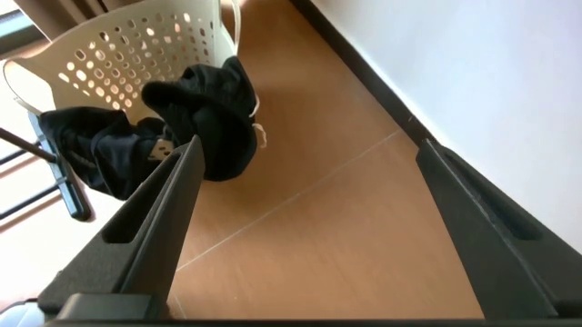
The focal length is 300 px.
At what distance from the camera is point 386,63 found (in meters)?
0.90

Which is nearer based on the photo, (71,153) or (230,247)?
(71,153)

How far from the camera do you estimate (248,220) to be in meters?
0.84

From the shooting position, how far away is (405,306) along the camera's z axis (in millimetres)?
776

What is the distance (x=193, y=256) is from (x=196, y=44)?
588 millimetres

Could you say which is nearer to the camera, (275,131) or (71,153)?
(71,153)

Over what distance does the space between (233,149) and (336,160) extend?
17.16 inches

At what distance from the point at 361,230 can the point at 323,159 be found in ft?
0.80

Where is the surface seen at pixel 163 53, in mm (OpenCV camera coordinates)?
(-361, -317, 829)

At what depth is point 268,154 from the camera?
925 millimetres

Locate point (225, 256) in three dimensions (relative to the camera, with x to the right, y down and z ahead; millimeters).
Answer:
(-176, 252, 803)

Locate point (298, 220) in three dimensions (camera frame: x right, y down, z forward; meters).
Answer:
(0.024, 0.161, 0.853)

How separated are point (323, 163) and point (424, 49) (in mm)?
417

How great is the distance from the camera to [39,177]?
0.86 m

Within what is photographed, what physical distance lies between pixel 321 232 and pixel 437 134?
0.45 m

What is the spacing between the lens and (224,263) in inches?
31.33

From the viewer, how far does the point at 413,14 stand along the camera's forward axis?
0.74m

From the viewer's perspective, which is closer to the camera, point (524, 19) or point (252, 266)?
point (524, 19)

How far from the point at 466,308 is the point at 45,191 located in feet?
3.99

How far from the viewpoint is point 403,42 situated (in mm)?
809

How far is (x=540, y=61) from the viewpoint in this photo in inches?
21.66
